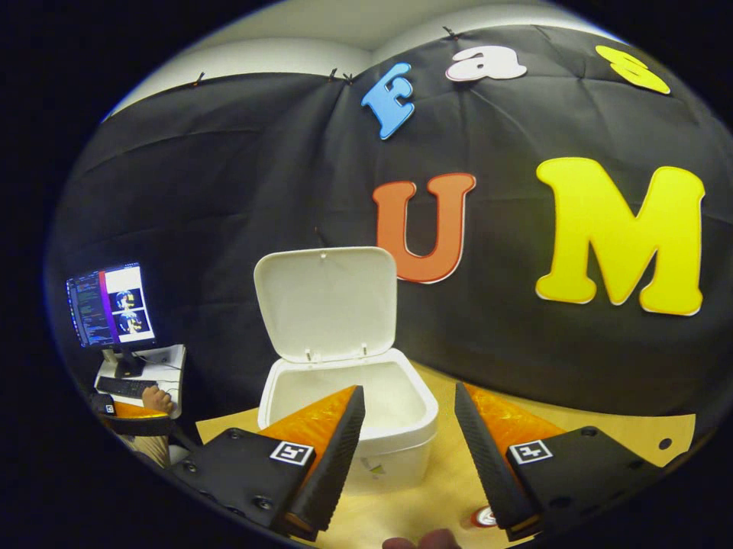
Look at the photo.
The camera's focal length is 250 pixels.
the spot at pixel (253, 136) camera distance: 31.6 inches
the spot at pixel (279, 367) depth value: 14.2 inches
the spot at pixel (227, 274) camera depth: 36.0 inches
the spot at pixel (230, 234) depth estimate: 35.3 inches
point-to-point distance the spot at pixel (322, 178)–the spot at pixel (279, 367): 34.0 inches
